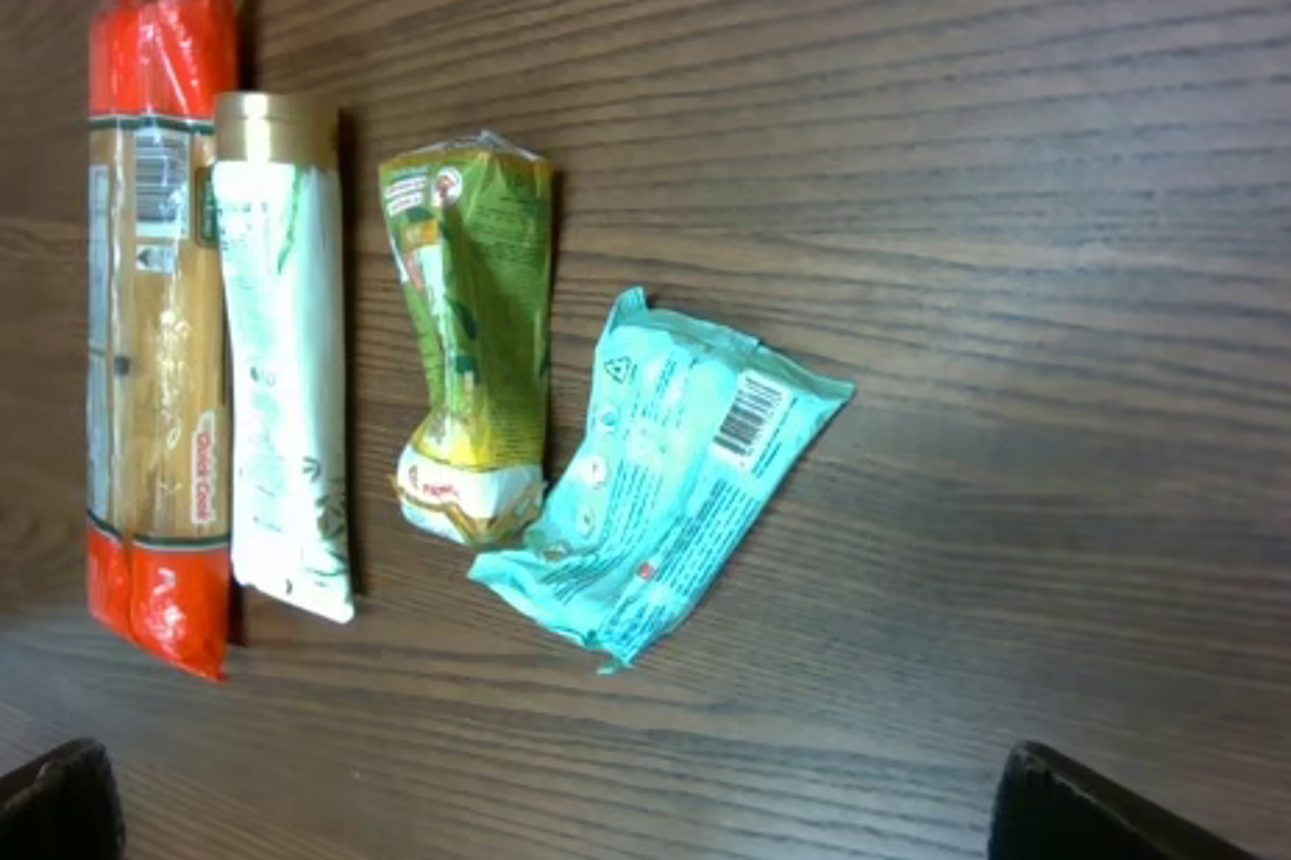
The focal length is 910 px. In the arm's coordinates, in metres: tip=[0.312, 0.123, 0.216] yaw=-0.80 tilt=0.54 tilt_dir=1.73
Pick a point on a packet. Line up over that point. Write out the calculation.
Packet: pixel (710, 410)
Spot straight below the gripper: (857, 489)
Offset right in the picture ≈ -0.044 m
Offset up in the picture ≈ 0.026 m
Picture right, in the arm's axes = (cos(yaw), sin(yaw)) = (cos(-0.80), sin(-0.80)) = (0.697, -0.717)
Picture up, in the arm's axes = (-sin(yaw), cos(yaw)) = (0.717, 0.697)
Move = offset right × picture right + offset up × picture up = -0.044 × (0.697, -0.717) + 0.026 × (0.717, 0.697) = (-0.012, 0.050) m
Target = tip + move = (0.312, 0.123) + (-0.012, 0.050) = (0.300, 0.173) m
Length of the move = √((-0.012)² + 0.050²) = 0.051 m
Lined up already (within 0.02 m)? 0.051 ≥ 0.02, so no
